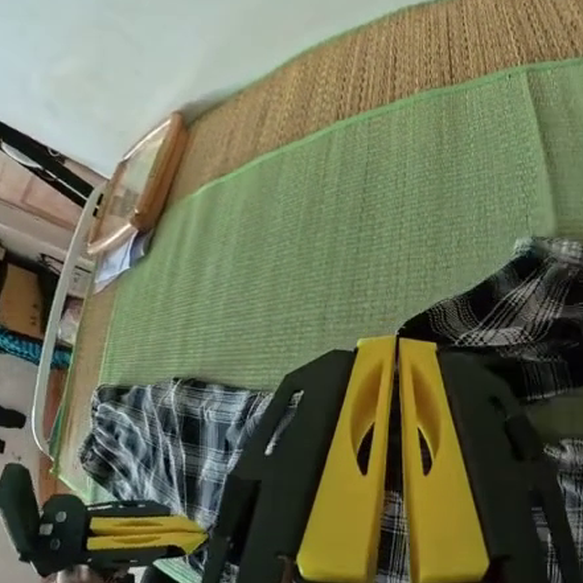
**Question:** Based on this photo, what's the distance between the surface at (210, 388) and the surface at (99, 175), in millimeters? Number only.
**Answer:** 1169

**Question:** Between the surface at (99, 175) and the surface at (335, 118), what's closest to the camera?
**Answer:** surface at (335, 118)

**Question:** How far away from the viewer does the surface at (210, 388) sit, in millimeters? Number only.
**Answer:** 549

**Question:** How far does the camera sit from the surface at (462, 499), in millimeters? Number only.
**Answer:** 59

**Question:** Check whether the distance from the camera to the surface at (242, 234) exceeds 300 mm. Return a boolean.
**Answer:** true

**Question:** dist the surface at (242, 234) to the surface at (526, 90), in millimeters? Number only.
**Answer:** 466

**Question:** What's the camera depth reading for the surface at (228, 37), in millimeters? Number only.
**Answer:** 754

